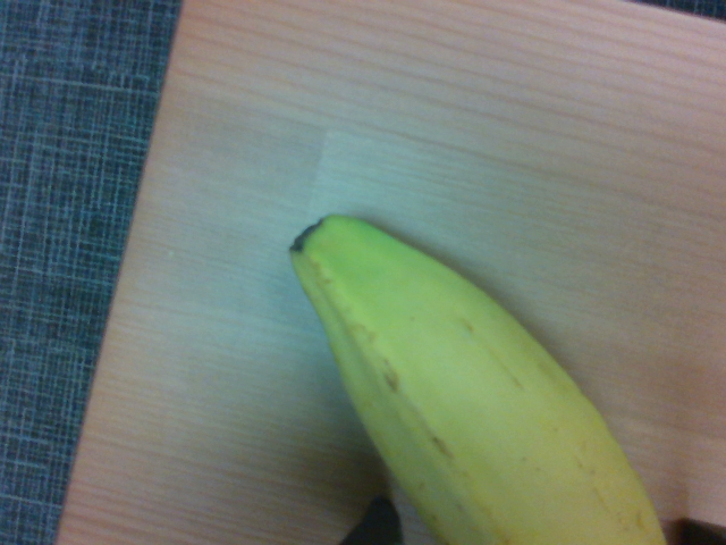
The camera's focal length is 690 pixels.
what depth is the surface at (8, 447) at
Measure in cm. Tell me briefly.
The surface at (8, 447) is at a depth of 63.9 cm.
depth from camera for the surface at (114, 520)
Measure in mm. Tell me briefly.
From the lens, the surface at (114, 520) is about 135 mm away.
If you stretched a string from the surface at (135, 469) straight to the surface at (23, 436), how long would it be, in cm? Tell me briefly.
The surface at (135, 469) and the surface at (23, 436) sit about 58.2 cm from each other.
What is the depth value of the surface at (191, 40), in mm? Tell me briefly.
The z-distance from the camera to the surface at (191, 40) is 127 mm.
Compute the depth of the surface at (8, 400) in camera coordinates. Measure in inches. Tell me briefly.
The estimated depth of the surface at (8, 400) from the camera is 25.1 in.
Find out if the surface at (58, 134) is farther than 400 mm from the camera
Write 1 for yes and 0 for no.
1
